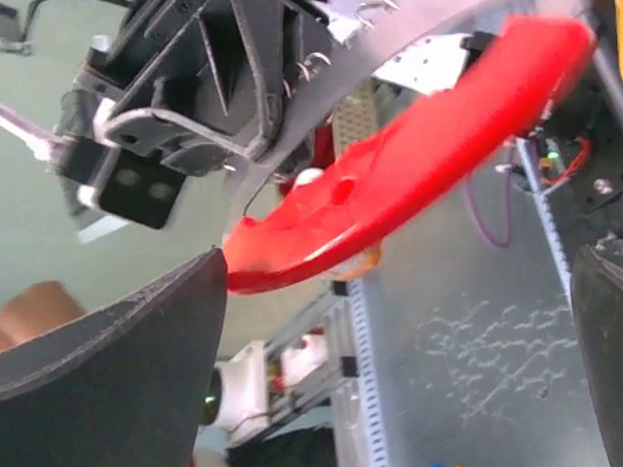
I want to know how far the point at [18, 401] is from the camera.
74 mm.
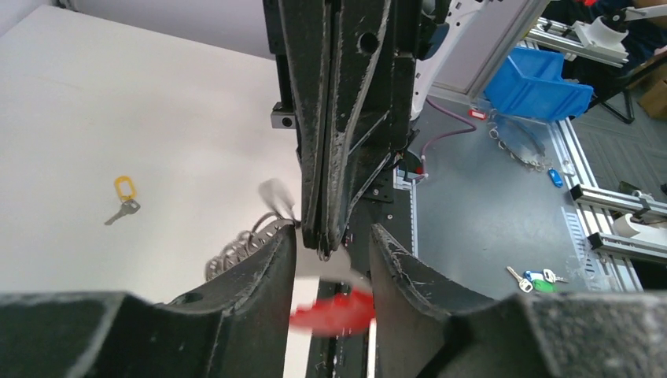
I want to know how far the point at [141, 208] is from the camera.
533 mm.
